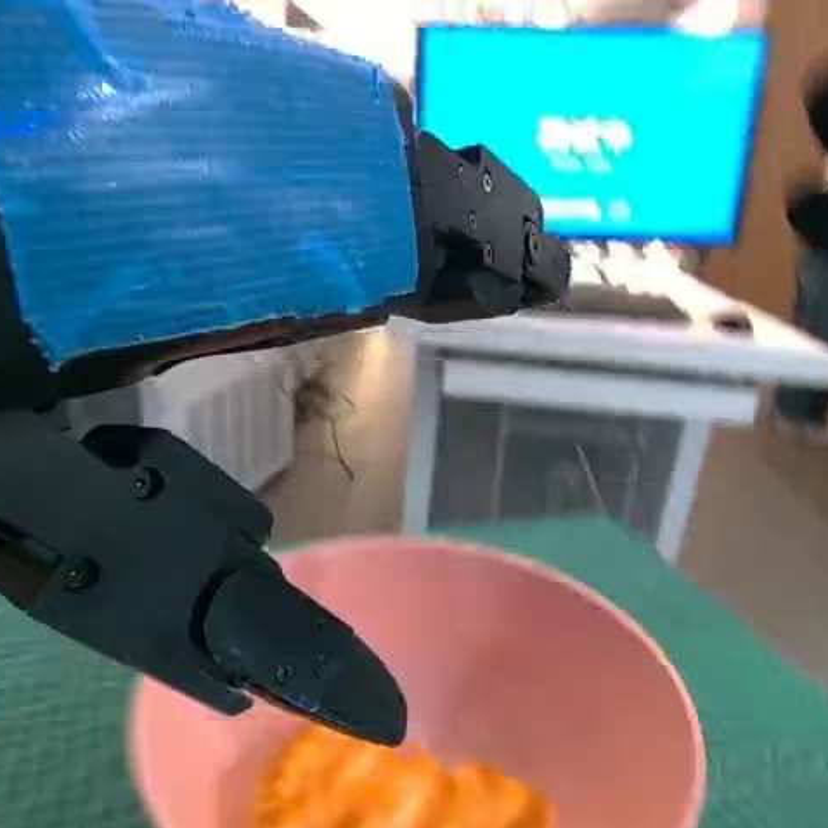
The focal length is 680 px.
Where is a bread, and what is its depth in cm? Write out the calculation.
Location: (387, 794)
Edge pixels: (262, 779), (517, 779)
Size in the image = 517 − 262 = 255 px
Physical size ≈ 9.2 cm
Distance from the camera = focal length × physical size ÷ size in the image = 680 × 9.2 ÷ 255 = 24.5 cm
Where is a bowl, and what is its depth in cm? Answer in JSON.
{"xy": [593, 676], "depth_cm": 27.7}
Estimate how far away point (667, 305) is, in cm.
123.6
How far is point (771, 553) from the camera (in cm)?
203.8
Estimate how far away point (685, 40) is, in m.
1.108
